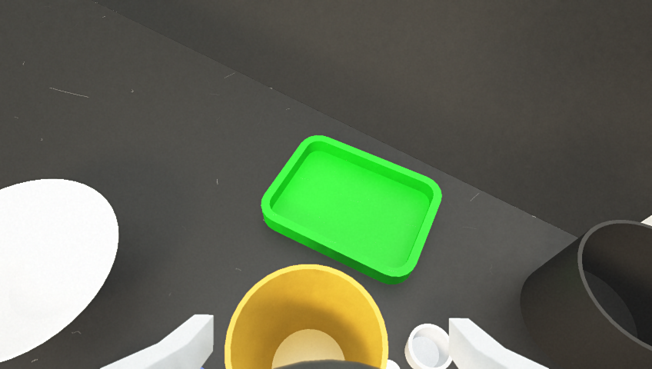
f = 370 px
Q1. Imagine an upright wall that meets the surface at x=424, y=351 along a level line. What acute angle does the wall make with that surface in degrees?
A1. 90

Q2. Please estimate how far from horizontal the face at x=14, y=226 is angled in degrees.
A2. 50

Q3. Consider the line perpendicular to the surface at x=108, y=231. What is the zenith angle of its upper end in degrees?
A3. 50

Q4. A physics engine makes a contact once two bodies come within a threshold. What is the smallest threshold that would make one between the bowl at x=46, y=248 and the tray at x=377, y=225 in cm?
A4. 11.5

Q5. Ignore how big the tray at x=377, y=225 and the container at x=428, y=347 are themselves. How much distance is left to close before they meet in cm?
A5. 4.1

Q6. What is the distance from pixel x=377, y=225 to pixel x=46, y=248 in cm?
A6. 29.3

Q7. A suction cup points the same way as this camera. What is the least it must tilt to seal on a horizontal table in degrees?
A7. 34

